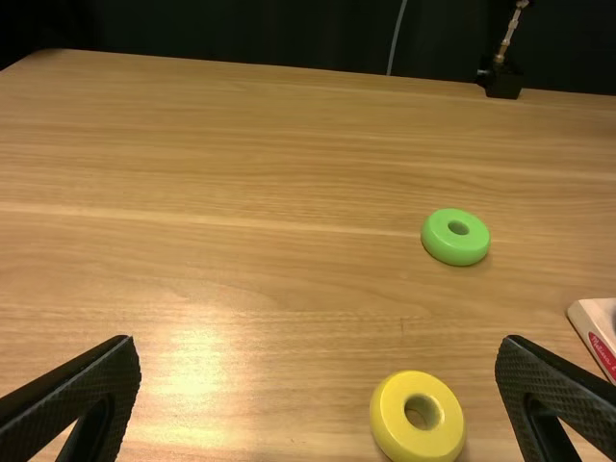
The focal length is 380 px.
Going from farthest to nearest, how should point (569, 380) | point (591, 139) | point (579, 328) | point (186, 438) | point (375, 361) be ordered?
point (591, 139)
point (579, 328)
point (375, 361)
point (186, 438)
point (569, 380)

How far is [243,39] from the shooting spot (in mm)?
599

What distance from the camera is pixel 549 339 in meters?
0.25

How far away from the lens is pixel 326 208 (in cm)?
33.2

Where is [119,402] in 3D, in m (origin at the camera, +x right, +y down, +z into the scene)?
(-0.038, 0.034, 0.074)

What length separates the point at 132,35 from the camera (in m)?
0.61

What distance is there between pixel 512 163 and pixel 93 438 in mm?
447

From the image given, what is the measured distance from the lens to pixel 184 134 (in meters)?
0.41

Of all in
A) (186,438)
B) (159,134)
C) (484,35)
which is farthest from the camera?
(484,35)

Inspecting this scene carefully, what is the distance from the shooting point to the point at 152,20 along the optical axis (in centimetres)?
59.2

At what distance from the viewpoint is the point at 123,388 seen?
7.5 centimetres

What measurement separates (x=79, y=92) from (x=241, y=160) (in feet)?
0.82

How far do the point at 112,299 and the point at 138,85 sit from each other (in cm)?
34.9

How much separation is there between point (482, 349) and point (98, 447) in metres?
0.23

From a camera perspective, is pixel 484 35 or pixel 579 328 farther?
pixel 484 35

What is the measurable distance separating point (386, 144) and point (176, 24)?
1.356 ft

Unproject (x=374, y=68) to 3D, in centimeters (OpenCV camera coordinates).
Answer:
(10.4, -26.2, 61.1)

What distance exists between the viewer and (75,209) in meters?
0.31

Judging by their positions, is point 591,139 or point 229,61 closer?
point 591,139

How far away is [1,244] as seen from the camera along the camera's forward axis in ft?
0.90

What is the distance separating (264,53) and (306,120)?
9.29 inches

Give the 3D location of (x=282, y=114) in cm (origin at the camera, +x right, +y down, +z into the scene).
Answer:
(-3.5, -14.0, 45.6)

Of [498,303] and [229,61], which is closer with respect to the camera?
[498,303]
